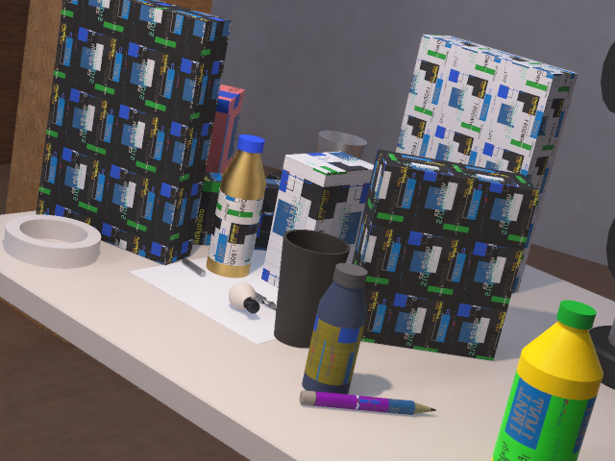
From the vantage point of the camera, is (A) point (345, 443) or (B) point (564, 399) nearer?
(B) point (564, 399)

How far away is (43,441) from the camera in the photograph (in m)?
2.37

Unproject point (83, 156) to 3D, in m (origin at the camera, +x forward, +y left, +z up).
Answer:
(1.293, 0.265, 0.088)

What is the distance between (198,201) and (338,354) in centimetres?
35.1

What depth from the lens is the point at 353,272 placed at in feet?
3.29

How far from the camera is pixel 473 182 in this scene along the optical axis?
1.12 metres

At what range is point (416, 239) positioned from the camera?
3.731 ft

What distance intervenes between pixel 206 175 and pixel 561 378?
0.60 metres

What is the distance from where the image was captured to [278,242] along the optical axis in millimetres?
1262

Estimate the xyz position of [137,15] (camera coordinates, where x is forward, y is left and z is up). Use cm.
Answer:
(122.0, 18.9, 23.9)

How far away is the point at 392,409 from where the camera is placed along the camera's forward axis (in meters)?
1.02

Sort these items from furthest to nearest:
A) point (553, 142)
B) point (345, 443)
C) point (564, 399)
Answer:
point (553, 142)
point (345, 443)
point (564, 399)

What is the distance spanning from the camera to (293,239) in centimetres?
113.4

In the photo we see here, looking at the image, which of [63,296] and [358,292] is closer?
[358,292]

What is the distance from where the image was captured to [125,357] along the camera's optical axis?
1.04 metres

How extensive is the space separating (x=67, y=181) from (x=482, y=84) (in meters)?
0.52

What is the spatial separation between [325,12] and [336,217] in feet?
11.63
